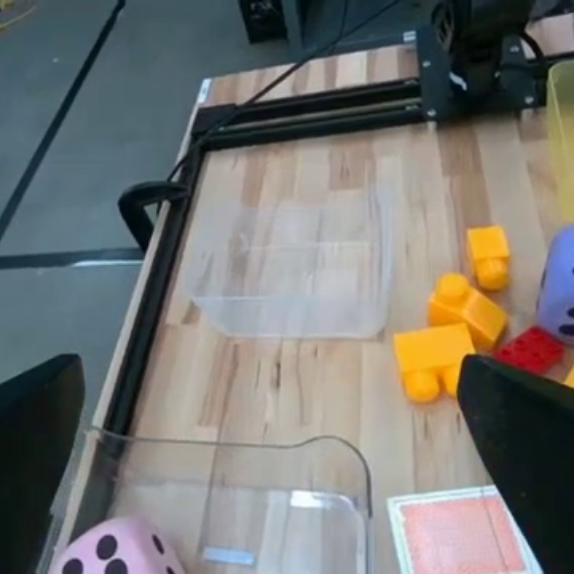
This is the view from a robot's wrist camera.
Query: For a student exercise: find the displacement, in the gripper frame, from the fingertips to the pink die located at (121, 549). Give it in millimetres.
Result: 88 mm to the left, 244 mm down and 187 mm forward.
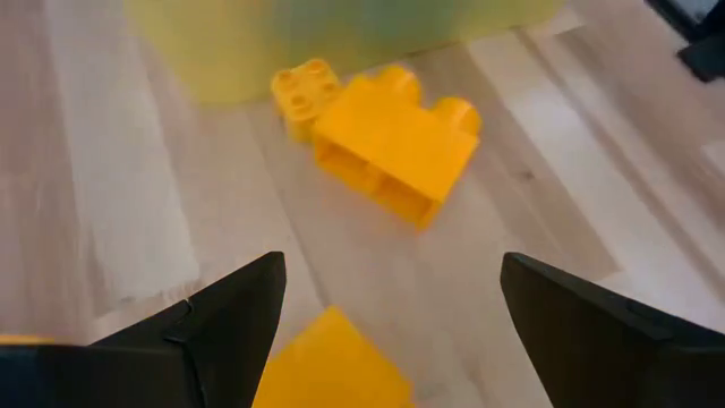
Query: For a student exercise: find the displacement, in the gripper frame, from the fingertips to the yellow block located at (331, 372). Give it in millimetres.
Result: 21 mm to the left, 33 mm down and 5 mm back.
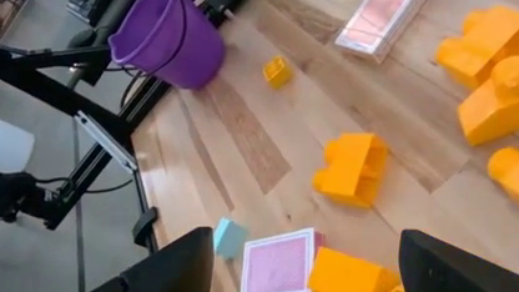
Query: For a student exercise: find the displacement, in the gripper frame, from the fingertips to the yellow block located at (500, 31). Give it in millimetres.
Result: 178 mm to the right, 49 mm up and 255 mm forward.
